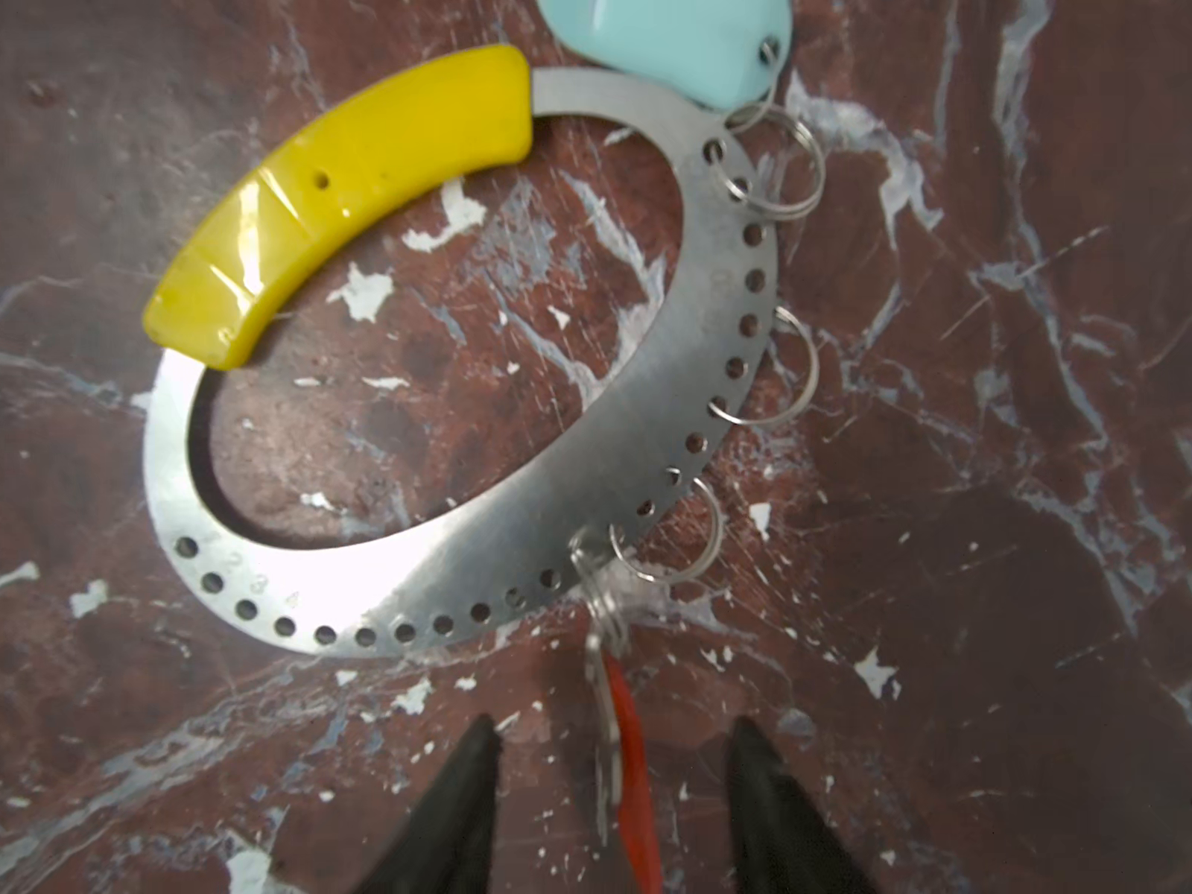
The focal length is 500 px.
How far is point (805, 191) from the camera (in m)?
0.105
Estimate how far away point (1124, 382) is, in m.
0.119
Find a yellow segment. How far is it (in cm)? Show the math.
Pixel: (342, 194)
Endpoints: (150, 336), (525, 60)
Span in pixels = √((525 - 150)² + (336 - 60)²) = 466 px
Actual span ≈ 8.3 cm
Depth = focal length · actual span / span in pixels = 500 · 8.3 / 466 = 8.9 cm
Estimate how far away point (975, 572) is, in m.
0.124
